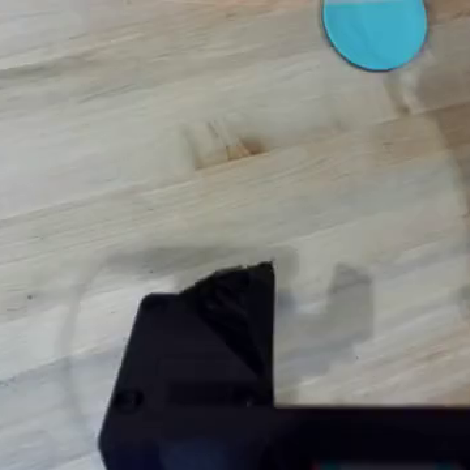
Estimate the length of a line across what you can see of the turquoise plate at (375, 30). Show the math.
Physical size ≈ 11.2 cm
Opposite edges: (325, 36), (426, 36)
Size in the image = 426 - 325 = 101 px
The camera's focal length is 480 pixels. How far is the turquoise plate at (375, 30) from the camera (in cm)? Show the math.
Distance = focal length · physical size / size in the image = 480 · 11.2 / 101 = 53.2 cm
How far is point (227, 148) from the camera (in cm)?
47.7
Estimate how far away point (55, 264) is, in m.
0.442
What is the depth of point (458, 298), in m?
0.504
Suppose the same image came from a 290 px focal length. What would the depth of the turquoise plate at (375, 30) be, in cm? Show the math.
Distance = focal length · physical size / size in the image = 290 · 11.2 / 101 = 32.2 cm
